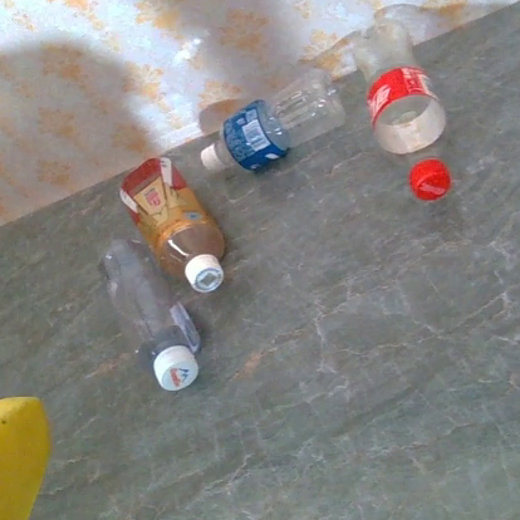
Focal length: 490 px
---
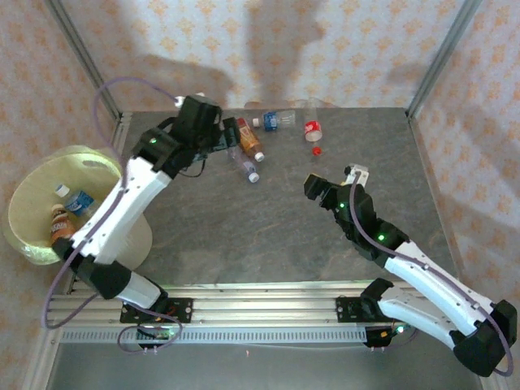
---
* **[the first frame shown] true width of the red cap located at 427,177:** 0.031 m
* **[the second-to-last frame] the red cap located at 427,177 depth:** 0.369 m
